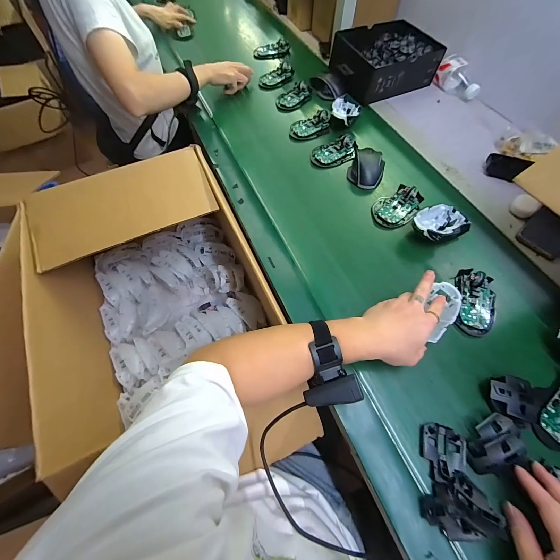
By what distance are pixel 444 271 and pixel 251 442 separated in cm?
43.7

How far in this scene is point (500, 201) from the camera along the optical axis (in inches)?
21.71

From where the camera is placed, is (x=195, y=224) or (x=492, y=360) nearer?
(x=492, y=360)

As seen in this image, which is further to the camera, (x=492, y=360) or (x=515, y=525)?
(x=492, y=360)

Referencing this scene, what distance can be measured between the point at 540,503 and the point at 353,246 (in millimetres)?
401

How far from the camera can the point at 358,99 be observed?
2.330 feet

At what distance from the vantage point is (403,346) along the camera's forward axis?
0.33 meters

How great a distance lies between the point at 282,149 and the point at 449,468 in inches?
26.15

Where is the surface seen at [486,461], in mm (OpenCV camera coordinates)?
(259, 227, 333)

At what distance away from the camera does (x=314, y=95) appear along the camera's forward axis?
2.451ft

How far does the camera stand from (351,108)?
0.67 meters

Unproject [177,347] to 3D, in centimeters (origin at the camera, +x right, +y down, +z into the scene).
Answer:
(-22.6, 15.0, 58.8)

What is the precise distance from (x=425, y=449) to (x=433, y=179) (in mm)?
516

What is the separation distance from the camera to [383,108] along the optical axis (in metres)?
0.70

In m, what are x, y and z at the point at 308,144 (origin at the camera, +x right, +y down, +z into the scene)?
(0.068, -0.323, 0.635)

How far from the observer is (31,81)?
1.37m

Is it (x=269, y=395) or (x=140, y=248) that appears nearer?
(x=269, y=395)

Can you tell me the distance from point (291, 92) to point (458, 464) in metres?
0.86

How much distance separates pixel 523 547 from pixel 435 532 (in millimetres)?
83

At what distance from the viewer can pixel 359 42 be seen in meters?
0.74

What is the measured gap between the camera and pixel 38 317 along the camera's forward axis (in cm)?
43.2

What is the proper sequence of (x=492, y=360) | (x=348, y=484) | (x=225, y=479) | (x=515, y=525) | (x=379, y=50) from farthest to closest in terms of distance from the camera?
(x=379, y=50) > (x=348, y=484) > (x=492, y=360) > (x=515, y=525) > (x=225, y=479)

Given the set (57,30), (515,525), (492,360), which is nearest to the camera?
(515,525)
